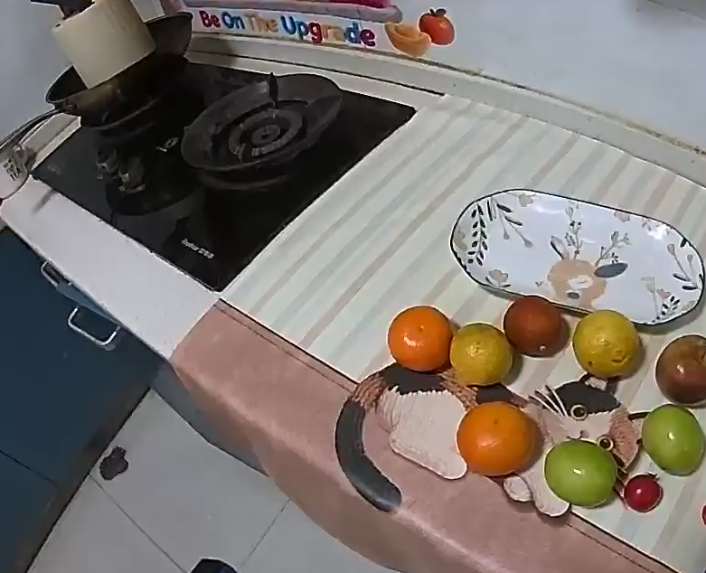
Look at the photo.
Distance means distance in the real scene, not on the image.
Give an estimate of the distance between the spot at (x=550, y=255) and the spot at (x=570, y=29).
309 mm

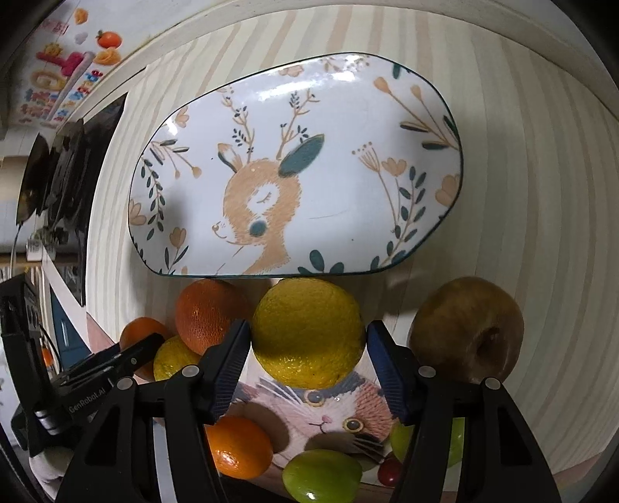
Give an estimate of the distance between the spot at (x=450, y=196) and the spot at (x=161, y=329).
245 mm

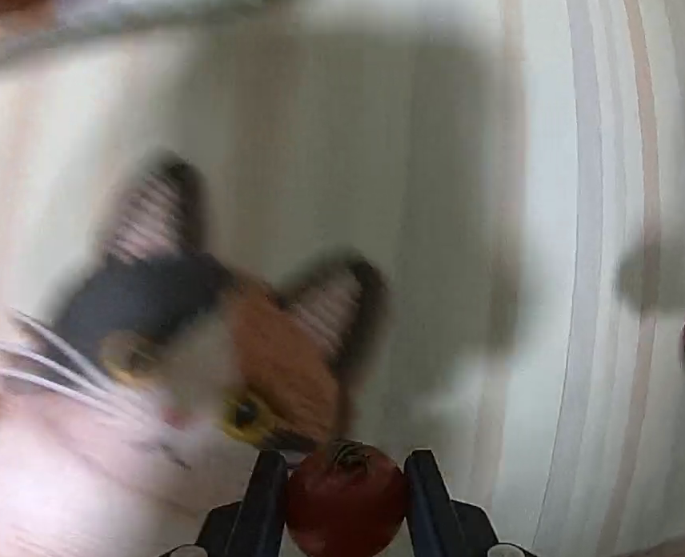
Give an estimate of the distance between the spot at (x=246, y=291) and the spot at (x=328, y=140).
57 mm

